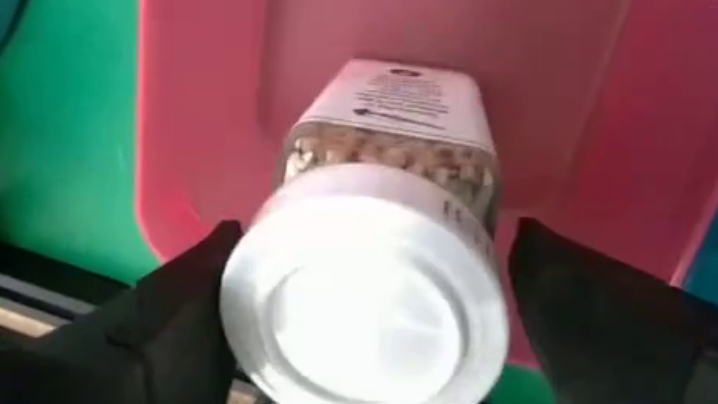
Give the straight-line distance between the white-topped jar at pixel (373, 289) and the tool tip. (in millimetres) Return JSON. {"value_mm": 33}
